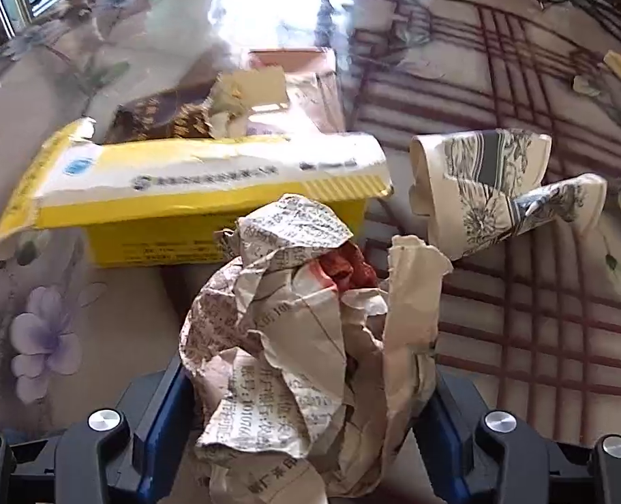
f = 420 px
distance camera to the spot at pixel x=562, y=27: 33.6 centimeters
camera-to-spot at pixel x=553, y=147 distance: 22.6 centimeters
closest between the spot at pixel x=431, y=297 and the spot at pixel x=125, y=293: the spot at pixel x=431, y=297
